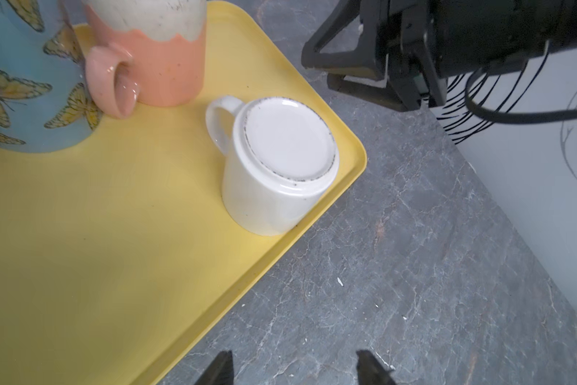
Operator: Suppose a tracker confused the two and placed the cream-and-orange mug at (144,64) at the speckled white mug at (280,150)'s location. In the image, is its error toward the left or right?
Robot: Right
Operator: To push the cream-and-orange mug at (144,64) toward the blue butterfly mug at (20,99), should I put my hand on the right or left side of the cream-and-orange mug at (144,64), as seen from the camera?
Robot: Right
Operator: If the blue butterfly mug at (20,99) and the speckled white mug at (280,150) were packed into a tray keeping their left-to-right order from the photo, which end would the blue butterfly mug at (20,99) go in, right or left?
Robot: Left
